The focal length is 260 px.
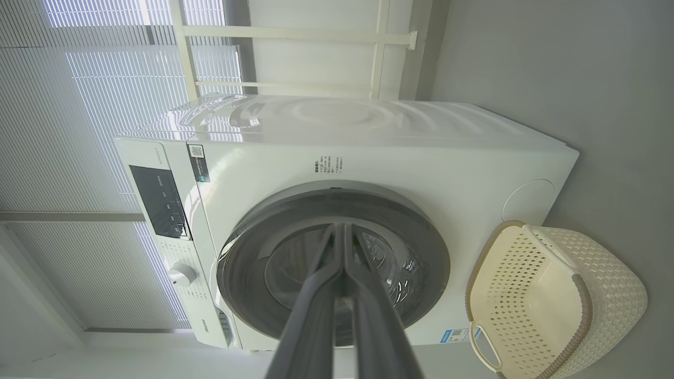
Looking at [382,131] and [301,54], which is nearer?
[382,131]

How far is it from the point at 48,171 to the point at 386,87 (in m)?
1.88

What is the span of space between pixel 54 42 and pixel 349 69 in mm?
1401

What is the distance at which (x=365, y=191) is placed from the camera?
0.43m

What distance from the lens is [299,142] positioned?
0.43 meters

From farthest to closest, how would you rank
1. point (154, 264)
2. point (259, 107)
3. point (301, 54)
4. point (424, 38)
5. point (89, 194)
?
1. point (154, 264)
2. point (89, 194)
3. point (301, 54)
4. point (424, 38)
5. point (259, 107)

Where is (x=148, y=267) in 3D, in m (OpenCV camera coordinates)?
(-1.284, 0.387, 1.751)

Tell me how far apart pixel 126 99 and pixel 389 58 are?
1.31 m

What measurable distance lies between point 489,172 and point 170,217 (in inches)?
23.60

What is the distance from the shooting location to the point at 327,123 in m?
0.55

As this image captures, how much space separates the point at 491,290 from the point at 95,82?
6.023 ft

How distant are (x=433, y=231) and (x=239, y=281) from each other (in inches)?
15.49

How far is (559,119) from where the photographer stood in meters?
0.52

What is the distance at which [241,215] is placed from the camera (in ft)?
1.60

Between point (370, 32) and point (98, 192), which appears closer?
point (370, 32)

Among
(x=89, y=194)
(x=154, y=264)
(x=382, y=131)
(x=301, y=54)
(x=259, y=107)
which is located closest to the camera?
(x=382, y=131)

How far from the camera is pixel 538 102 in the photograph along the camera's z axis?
57.5cm

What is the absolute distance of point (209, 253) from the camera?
0.53 metres

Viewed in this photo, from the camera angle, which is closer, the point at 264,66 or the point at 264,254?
the point at 264,254

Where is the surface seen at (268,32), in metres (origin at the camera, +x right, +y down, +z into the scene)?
(-0.290, -0.786, 1.116)

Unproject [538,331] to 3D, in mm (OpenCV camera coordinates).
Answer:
(456, 270, 558)

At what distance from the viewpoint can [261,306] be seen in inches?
23.48

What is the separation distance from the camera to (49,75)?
1.16 m
